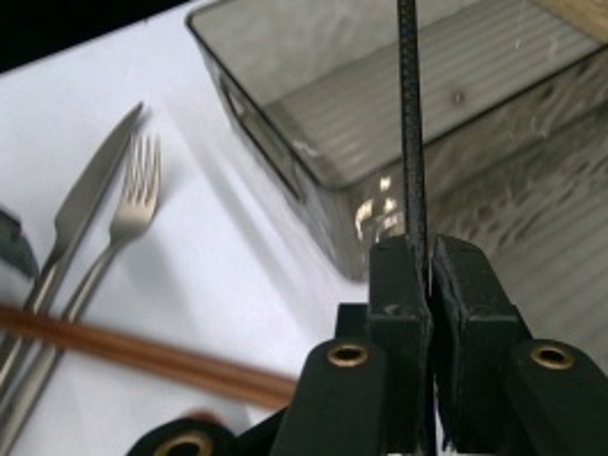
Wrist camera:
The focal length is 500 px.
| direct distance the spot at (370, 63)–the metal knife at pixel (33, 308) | 25 centimeters. |
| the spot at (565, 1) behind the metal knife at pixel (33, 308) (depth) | 7 centimeters. |
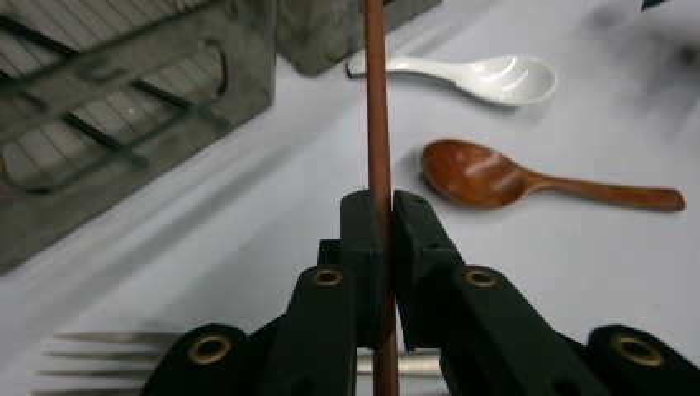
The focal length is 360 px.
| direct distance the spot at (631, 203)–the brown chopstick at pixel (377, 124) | 21 centimeters. |
